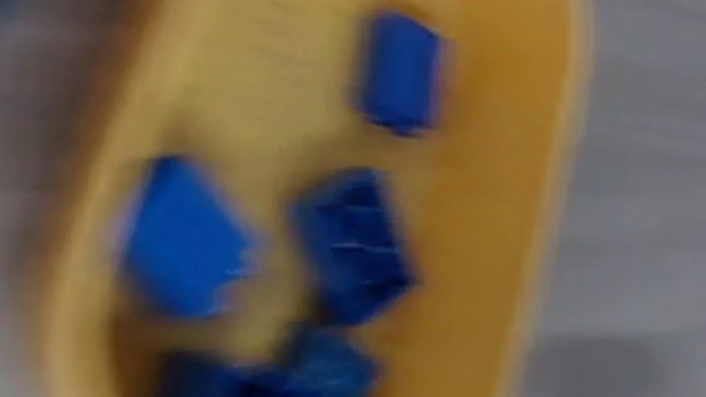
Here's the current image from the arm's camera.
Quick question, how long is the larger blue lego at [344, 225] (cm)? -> approximately 5.2 cm
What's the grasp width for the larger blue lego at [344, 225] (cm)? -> approximately 3.4 cm
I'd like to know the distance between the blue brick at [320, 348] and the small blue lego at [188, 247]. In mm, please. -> approximately 71 mm
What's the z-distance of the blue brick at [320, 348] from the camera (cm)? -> approximately 31.4 cm
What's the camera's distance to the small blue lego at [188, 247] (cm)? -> approximately 26.4 cm
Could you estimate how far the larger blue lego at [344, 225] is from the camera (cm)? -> approximately 32.1 cm
